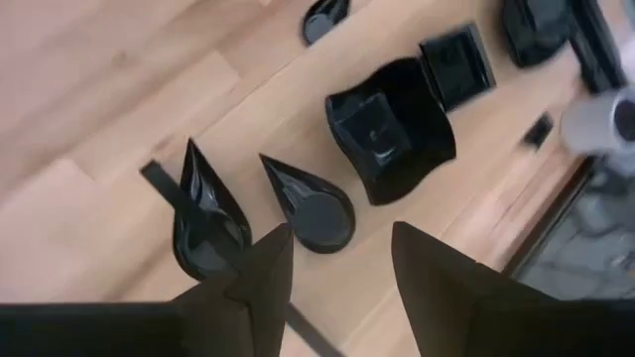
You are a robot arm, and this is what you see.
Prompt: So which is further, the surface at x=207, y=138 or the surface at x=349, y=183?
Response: the surface at x=349, y=183

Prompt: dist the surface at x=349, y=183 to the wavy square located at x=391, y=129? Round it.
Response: approximately 5 centimetres

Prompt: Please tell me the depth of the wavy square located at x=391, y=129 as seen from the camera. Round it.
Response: approximately 24 centimetres

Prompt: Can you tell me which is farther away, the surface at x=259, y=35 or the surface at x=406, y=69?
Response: the surface at x=259, y=35

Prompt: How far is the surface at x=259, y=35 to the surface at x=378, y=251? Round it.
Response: approximately 28 centimetres

